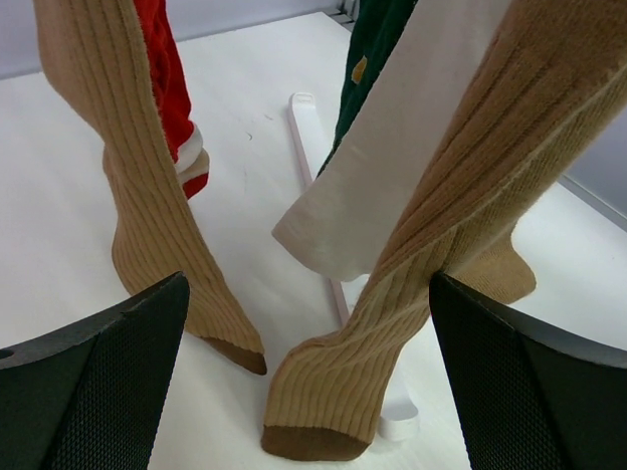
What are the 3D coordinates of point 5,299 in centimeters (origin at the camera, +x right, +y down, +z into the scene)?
(-22.2, 4.7, 28.3)

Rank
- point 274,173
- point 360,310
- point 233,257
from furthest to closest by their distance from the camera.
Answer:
point 274,173 > point 233,257 > point 360,310

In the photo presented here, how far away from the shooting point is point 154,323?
4.60 inches

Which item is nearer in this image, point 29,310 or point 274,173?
point 29,310

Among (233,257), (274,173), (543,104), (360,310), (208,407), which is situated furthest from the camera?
(274,173)

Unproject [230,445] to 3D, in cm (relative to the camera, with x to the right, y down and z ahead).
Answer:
(-5.4, 13.7, 25.5)

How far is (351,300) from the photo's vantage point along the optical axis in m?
0.319

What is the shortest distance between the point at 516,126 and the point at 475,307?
5.0 centimetres

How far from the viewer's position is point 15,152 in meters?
0.365

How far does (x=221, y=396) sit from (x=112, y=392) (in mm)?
195

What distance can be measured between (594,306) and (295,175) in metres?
0.327

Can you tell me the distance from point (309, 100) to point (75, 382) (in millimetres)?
429

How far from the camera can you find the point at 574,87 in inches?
3.35

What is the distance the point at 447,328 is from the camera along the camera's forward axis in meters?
0.132

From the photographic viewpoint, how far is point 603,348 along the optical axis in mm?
81

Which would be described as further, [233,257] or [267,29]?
[267,29]

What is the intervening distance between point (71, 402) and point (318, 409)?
0.582 feet

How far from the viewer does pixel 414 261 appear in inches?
5.06

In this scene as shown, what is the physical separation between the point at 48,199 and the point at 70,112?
4.65 inches

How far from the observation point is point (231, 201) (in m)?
0.378

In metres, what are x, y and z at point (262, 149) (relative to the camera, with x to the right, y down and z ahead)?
(-0.055, -0.093, 0.429)

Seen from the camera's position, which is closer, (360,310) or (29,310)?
(360,310)

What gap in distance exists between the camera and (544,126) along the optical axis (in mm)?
91
